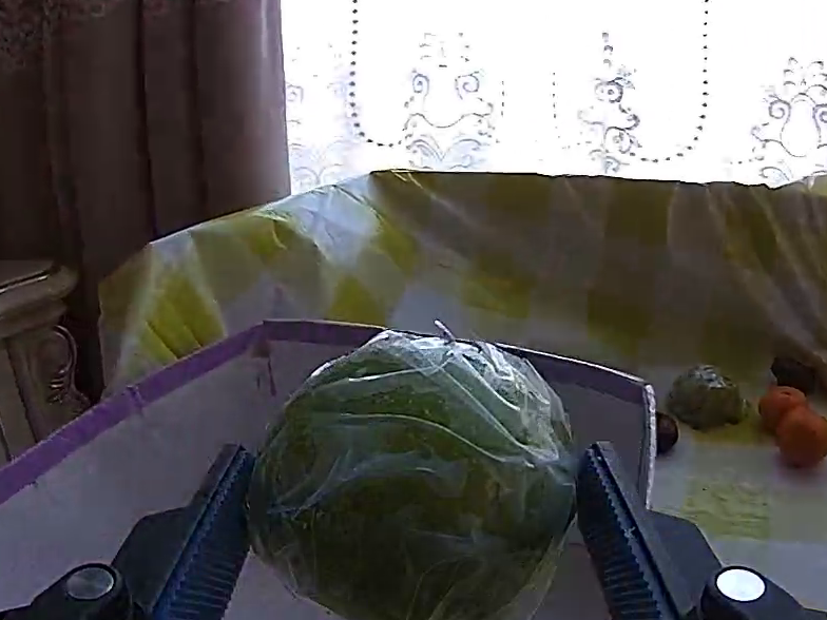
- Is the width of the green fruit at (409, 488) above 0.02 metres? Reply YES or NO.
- YES.
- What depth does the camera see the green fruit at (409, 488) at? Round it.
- 0.09 metres.
